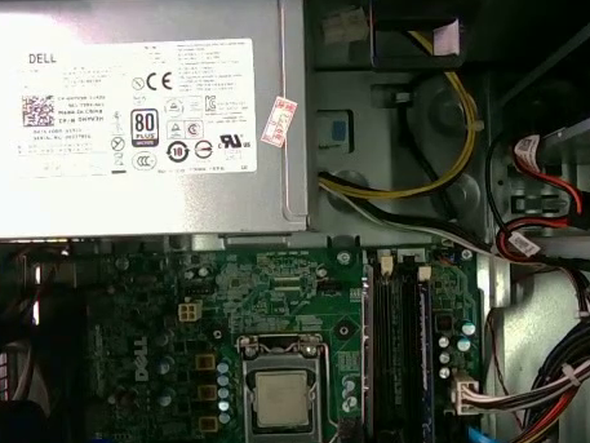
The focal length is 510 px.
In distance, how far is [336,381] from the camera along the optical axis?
0.300 metres

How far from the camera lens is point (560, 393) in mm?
237

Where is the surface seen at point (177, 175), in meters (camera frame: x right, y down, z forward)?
(-0.037, -0.015, 0.166)

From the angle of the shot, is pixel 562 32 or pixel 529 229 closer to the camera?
pixel 562 32

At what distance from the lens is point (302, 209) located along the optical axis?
163 mm

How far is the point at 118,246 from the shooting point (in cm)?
31.9

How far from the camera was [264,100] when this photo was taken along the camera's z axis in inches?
6.47

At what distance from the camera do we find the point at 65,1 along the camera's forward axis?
0.557ft

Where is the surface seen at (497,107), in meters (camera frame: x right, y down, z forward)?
(0.122, -0.068, 0.299)

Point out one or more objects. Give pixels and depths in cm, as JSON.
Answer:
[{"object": "silver power supply", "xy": [119, 103], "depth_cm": 16.8}]

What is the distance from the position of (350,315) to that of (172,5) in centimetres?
19.6

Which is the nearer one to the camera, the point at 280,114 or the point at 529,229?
the point at 280,114

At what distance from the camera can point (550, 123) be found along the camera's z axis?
23.3cm

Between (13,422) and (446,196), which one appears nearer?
(13,422)

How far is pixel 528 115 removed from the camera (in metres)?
0.259

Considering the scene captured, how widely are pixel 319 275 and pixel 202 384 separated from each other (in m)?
0.095

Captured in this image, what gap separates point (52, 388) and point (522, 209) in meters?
0.270

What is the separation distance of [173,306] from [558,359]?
0.706 feet
